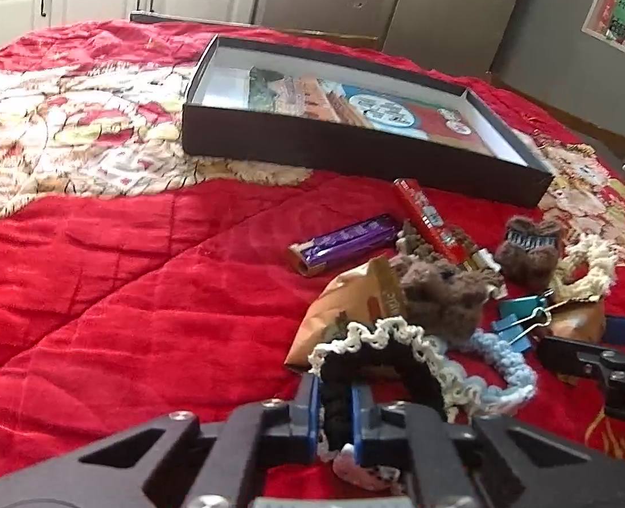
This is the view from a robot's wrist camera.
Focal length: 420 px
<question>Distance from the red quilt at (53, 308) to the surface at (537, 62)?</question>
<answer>Roughly 1660 millimeters in a straight line.</answer>
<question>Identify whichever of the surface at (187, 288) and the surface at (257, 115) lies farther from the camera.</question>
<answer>It's the surface at (257, 115).</answer>
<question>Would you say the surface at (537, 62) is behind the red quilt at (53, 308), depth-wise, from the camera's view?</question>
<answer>yes</answer>
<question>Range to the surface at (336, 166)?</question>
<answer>Somewhere near 313 millimeters.</answer>
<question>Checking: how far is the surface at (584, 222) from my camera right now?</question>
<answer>The depth is 371 millimeters.</answer>
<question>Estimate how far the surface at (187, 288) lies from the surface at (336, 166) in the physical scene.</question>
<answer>It comes to 161 millimeters.</answer>
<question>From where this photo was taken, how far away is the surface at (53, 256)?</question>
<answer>Maybe 194 millimeters.</answer>
